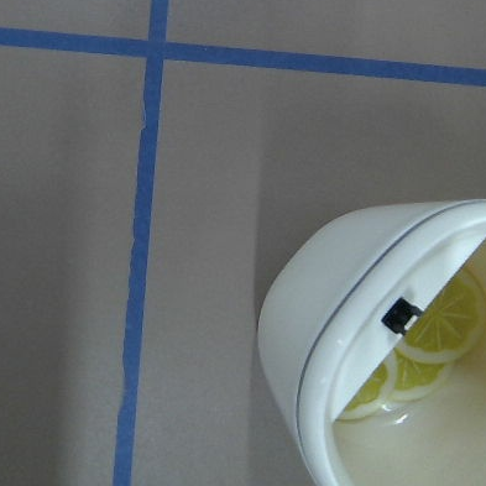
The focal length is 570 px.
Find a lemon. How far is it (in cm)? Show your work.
Position in the image: (449, 328)
Opposite edges: (420, 363), (480, 289)
Span in the image = √((480 − 420)² + (363 − 289)²) = 95 px
Actual span ≈ 5.4 cm
Depth = focal length × actual span ÷ span in the image = 570 × 5.4 ÷ 95 = 32.4 cm
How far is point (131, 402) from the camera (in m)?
0.326
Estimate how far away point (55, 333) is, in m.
0.324
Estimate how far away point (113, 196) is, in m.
0.326
